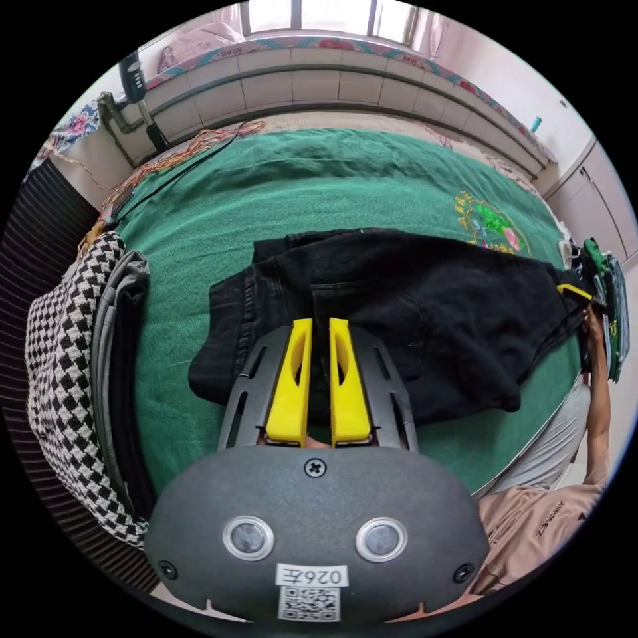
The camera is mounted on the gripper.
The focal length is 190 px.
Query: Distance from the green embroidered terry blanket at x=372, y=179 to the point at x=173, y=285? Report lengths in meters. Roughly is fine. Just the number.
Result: 0.41
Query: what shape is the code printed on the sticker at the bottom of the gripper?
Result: square
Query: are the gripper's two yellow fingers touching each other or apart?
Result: they're apart, with a gap between them.
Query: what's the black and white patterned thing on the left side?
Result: a folded piece of fabric or clothing
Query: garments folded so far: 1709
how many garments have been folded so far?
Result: 1709 garments
